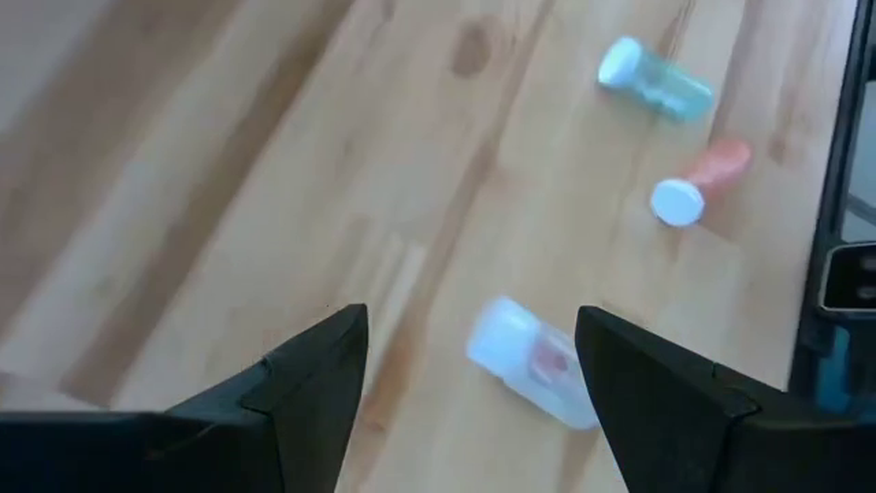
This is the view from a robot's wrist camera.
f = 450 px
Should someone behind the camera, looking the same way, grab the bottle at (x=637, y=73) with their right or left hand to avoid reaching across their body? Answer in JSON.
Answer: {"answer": "right"}
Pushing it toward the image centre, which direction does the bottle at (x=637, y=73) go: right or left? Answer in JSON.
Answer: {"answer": "left"}
